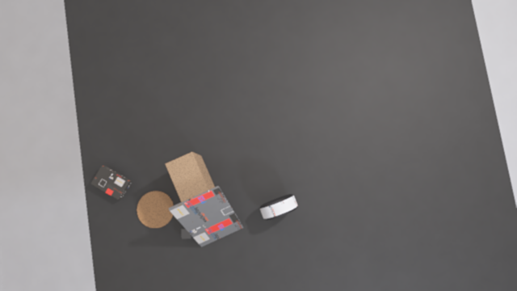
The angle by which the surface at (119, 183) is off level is 1°.
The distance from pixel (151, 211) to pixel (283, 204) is 0.329 meters.
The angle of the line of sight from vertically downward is 5°.
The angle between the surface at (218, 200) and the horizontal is 53°.
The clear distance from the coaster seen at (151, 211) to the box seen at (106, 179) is 0.041 meters.
